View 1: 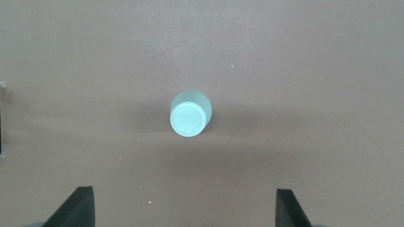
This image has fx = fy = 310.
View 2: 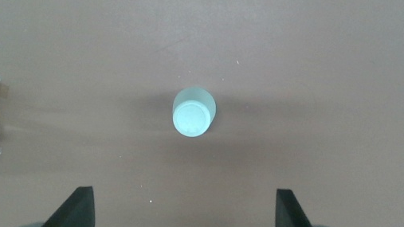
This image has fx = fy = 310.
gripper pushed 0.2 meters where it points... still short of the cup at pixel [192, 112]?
Yes

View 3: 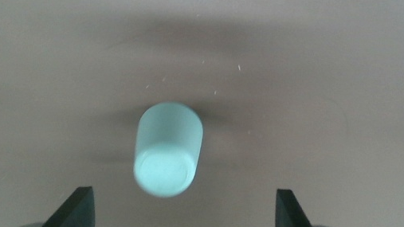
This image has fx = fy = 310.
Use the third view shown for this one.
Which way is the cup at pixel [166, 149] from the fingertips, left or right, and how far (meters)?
Left: 0.025 meters

